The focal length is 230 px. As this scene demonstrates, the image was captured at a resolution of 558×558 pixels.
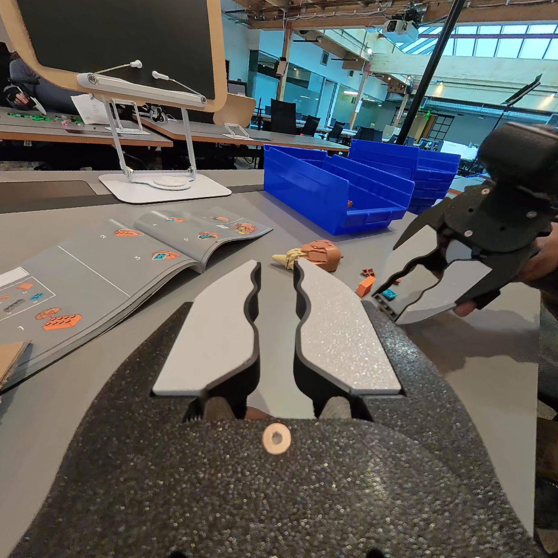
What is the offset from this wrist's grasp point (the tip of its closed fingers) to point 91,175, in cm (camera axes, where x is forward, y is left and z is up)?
(32.8, 37.7, 19.9)

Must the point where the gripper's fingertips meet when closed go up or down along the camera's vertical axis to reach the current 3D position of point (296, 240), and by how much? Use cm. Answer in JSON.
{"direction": "up", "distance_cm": 5.7}

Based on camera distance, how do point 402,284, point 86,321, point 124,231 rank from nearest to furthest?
point 86,321
point 124,231
point 402,284

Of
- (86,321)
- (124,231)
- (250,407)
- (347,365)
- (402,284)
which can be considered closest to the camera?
(347,365)

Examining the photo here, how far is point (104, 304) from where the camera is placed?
210 mm

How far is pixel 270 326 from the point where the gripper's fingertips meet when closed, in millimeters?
109

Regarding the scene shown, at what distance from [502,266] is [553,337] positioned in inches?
40.00

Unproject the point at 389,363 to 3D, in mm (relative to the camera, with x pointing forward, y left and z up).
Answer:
(70, -33, -25)

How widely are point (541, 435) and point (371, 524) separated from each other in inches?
11.25

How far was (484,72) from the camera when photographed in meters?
4.960

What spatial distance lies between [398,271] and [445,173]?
0.676 meters

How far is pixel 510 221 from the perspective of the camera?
20.0cm

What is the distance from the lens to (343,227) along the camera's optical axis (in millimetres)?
425

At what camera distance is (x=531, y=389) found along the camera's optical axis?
0.231 m

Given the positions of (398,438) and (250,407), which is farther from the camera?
(250,407)

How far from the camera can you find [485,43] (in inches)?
189.18

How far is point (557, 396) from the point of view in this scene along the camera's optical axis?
0.287m

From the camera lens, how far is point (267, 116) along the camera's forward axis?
449.4cm

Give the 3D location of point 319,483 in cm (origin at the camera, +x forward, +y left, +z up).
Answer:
(4.4, -0.7, -3.8)

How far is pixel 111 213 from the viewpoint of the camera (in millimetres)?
363

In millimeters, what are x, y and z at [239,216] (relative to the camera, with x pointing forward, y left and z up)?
(438, 75, 116)

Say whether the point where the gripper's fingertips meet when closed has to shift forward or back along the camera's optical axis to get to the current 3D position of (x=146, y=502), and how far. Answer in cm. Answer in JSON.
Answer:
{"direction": "back", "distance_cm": 10.3}

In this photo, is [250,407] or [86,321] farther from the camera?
[86,321]

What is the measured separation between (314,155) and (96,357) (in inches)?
26.10

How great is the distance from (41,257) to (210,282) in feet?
0.550

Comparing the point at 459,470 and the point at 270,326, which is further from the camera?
the point at 270,326

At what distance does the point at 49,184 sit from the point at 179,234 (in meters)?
0.307
